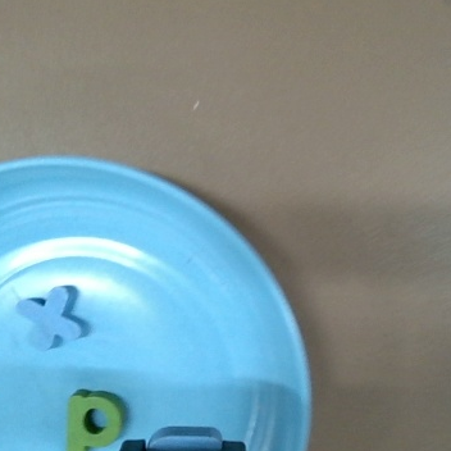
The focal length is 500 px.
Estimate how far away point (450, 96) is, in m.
0.201
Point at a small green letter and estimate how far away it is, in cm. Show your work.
Pixel: (90, 429)
Opposite edges: (69, 426), (121, 428)
Size in the image = √((121 - 69)² + (428 - 426)²) = 52 px
Actual size ≈ 2.3 cm
Depth = focal length × actual size / size in the image = 500 × 2.3 / 52 = 22.1 cm
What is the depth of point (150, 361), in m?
0.217
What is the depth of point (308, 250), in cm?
21.3
